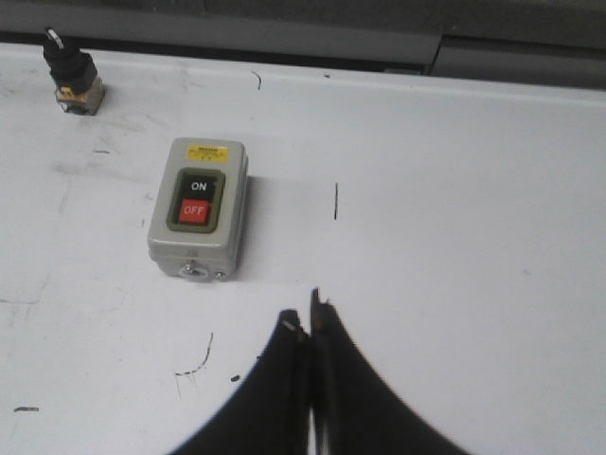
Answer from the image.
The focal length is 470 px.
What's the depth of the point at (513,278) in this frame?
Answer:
0.361 m
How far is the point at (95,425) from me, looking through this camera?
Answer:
0.292 m
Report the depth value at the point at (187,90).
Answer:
0.453 m
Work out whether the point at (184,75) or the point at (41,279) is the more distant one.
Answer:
the point at (184,75)
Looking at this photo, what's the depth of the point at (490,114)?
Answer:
0.457 m
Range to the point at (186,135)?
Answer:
0.423 m
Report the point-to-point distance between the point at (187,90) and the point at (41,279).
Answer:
0.216 m
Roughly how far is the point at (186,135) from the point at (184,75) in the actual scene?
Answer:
0.079 m
